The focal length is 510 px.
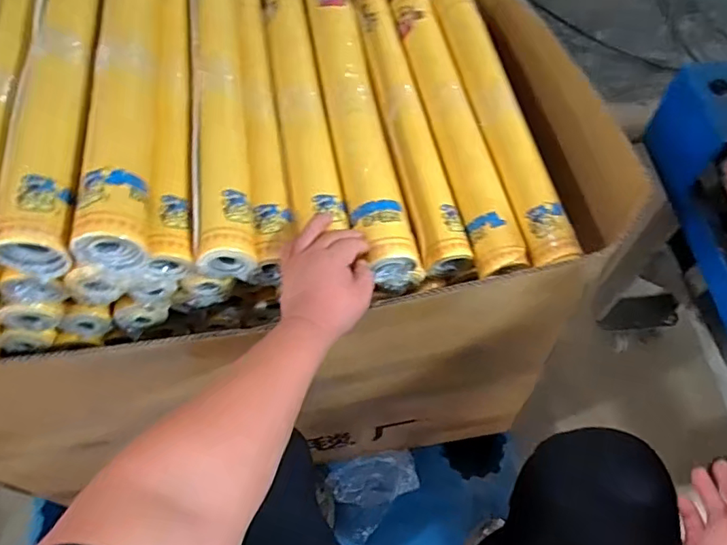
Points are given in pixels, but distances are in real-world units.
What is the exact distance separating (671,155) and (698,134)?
4.7 centimetres

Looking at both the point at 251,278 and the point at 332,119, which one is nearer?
the point at 251,278

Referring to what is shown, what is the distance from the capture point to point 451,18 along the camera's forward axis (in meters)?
0.79

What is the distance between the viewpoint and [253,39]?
0.74 m

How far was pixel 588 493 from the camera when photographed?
0.50 m

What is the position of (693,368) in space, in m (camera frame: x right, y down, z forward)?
(0.718, 0.211, 1.092)

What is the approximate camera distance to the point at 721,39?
1.44m

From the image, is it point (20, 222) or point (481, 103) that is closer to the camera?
point (20, 222)

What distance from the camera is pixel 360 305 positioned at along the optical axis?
497 millimetres

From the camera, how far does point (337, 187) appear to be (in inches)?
24.80

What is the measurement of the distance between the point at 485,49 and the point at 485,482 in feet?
2.53

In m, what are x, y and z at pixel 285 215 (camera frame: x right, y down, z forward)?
(-0.091, -0.065, 0.601)

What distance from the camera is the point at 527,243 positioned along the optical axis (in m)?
0.63

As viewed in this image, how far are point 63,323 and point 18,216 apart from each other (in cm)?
17.8

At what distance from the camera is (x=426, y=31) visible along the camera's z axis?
78.3 cm

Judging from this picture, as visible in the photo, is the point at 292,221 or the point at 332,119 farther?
the point at 332,119

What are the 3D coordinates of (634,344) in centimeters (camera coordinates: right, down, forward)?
(62.9, 16.8, 117.1)

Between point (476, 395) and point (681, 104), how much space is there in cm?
50.7

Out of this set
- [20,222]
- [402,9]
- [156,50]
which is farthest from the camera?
[402,9]

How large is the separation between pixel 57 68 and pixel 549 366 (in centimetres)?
114.2

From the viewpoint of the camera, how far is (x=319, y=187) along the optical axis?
63.1 centimetres

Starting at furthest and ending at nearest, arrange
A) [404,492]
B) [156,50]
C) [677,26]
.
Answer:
[677,26], [404,492], [156,50]

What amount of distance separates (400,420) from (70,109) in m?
0.65
